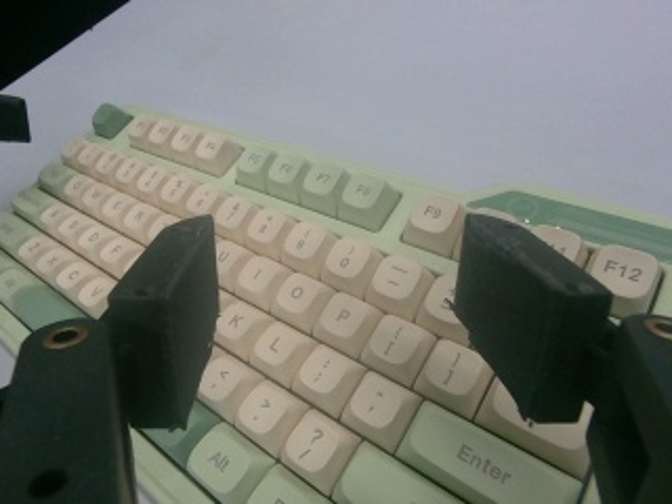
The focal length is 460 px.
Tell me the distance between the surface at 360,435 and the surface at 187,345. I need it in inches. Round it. 3 inches
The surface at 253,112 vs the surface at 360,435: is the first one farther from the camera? yes
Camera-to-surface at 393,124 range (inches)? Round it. 10 inches
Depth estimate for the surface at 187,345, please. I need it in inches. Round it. 3 inches
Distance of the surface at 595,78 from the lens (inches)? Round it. 9 inches
